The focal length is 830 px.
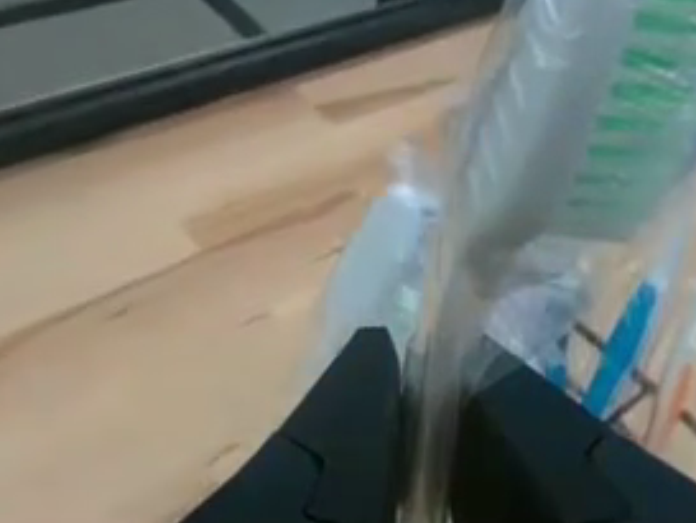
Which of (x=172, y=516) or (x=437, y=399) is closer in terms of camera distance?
(x=437, y=399)

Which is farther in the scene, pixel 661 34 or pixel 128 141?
pixel 128 141

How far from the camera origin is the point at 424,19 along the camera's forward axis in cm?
54.8

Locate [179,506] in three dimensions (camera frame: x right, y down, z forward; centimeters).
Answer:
(-6.0, 8.7, 30.0)

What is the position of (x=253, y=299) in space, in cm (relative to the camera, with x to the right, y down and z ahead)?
(-4.2, 1.7, 37.0)

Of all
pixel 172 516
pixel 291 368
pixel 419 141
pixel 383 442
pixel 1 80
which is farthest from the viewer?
pixel 1 80

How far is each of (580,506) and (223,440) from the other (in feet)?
0.890

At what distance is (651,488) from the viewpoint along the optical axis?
0.065 metres

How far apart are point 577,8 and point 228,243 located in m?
0.322

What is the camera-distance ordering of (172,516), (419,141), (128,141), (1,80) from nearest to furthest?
(172,516) < (128,141) < (419,141) < (1,80)

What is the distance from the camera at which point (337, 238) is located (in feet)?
1.334

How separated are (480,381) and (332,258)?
311 mm

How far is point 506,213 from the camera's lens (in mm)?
83

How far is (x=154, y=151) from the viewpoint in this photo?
1.399 feet

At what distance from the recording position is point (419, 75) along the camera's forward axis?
0.518 m

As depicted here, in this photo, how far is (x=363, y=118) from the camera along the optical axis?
1.561 ft

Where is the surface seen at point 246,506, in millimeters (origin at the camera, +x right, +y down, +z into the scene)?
(-8, 18, 62)

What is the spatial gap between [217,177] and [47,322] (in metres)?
0.119

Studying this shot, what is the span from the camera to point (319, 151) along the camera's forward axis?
17.69 inches

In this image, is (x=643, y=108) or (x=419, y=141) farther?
(x=419, y=141)

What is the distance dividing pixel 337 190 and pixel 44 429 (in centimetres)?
18.9

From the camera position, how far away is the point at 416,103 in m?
0.495

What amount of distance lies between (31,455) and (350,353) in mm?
244
